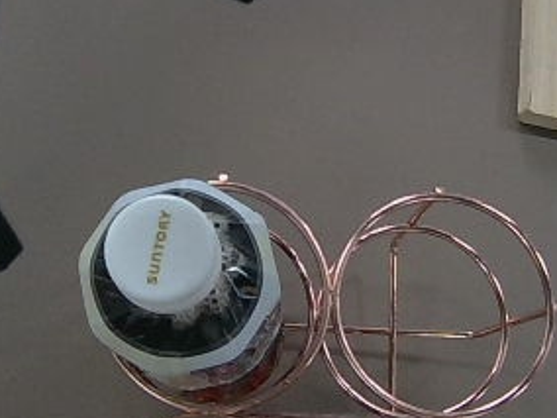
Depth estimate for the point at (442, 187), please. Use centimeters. 51.1 cm.
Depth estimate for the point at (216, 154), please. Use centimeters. 49.7 cm.
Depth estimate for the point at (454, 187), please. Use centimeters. 51.2 cm.
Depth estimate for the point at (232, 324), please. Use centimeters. 29.9 cm.
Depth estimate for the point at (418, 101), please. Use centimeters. 52.6 cm.
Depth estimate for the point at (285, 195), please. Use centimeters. 49.5 cm.
